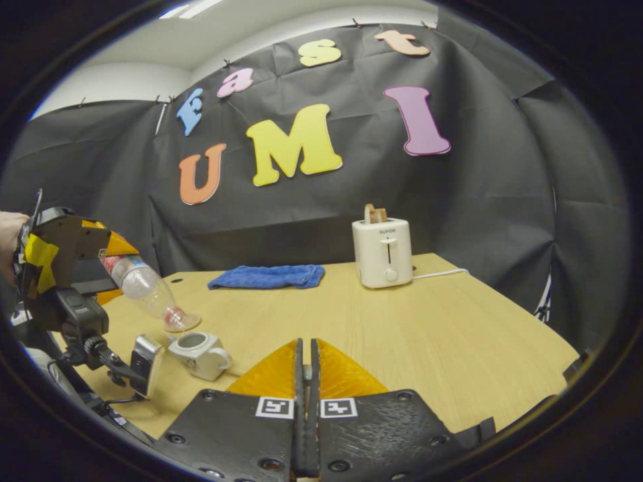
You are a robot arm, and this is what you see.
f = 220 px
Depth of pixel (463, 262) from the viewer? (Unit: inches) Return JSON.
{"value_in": 23.2}
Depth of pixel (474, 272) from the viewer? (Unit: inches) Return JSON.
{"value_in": 22.5}
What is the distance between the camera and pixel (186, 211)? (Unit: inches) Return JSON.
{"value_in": 34.5}
